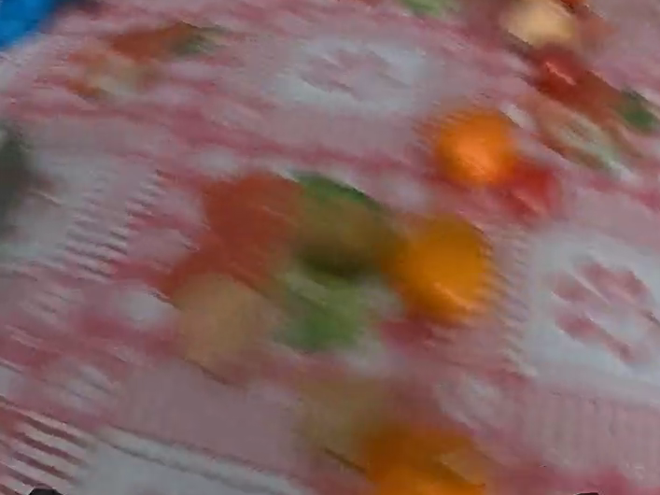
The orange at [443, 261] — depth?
0.174 m.

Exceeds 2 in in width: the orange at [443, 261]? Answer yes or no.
No.

